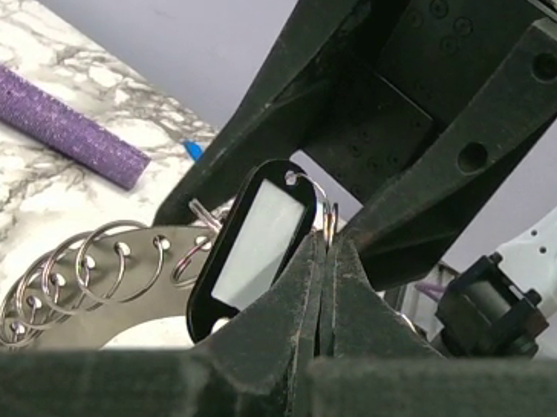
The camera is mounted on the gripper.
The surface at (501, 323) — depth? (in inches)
18.7
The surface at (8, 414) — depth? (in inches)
1.4
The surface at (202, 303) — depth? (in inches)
5.6
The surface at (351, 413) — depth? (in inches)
1.3
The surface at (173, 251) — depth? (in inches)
6.3
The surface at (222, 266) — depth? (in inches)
5.5
